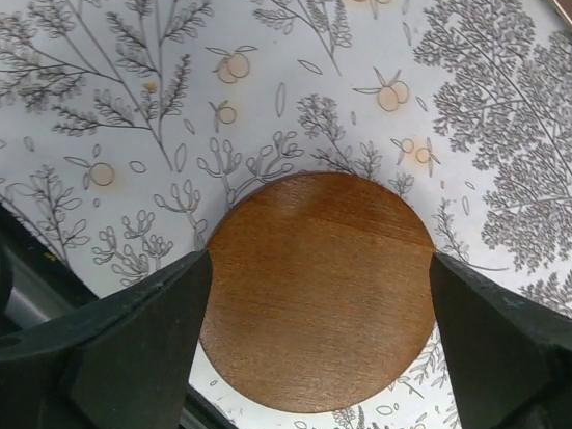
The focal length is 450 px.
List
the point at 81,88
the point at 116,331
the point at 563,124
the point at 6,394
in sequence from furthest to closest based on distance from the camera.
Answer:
1. the point at 563,124
2. the point at 81,88
3. the point at 116,331
4. the point at 6,394

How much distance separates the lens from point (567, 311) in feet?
0.736

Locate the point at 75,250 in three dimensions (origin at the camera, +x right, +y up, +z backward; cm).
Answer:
(-8.4, -1.5, -18.7)

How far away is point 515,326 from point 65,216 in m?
0.168

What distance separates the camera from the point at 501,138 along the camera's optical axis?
0.663 feet

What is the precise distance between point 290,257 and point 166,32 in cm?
10.2

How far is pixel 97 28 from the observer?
17.3cm

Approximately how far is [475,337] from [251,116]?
124mm

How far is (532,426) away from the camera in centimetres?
7.5

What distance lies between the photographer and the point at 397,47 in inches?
7.42

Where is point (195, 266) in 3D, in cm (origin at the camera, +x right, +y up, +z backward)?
(-2.6, -1.5, -13.5)

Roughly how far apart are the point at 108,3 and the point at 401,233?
5.83 inches

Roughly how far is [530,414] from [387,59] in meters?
0.153

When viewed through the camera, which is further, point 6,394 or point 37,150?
point 37,150

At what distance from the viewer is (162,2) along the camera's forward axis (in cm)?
17.4

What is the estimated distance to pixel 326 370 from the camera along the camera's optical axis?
0.662 feet

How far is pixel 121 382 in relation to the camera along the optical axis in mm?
89

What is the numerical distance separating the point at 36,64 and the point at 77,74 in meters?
0.014

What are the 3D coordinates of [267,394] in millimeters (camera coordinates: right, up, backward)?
(-8, -80, -200)

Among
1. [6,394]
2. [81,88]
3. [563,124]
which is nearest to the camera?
[6,394]

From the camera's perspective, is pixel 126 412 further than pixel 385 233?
No

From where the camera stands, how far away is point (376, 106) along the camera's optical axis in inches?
7.56

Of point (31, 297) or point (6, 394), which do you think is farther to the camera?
point (31, 297)
